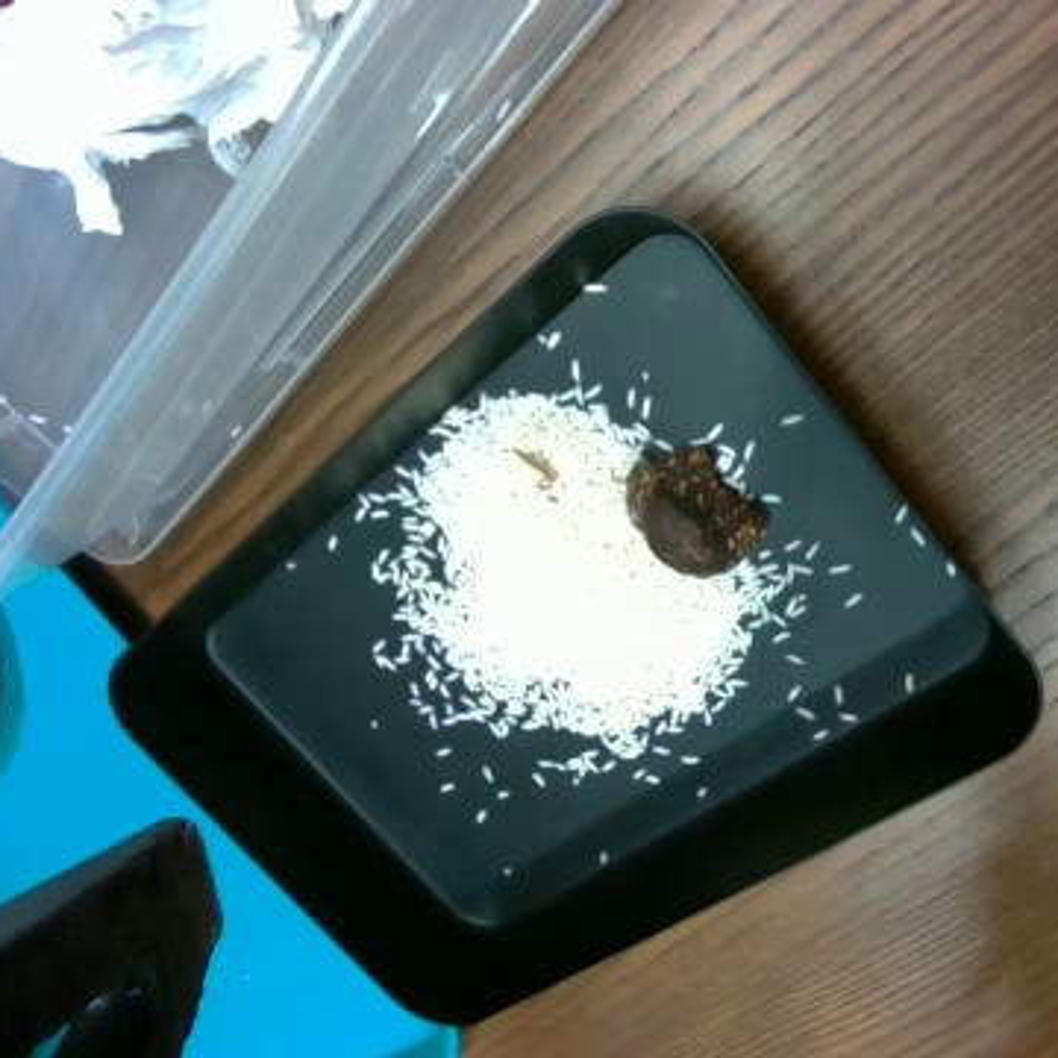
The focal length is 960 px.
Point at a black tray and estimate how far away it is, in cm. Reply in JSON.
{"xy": [474, 909], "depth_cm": 38.6}
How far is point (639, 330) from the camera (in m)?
0.284
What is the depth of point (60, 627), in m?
0.378
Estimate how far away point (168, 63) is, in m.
0.238
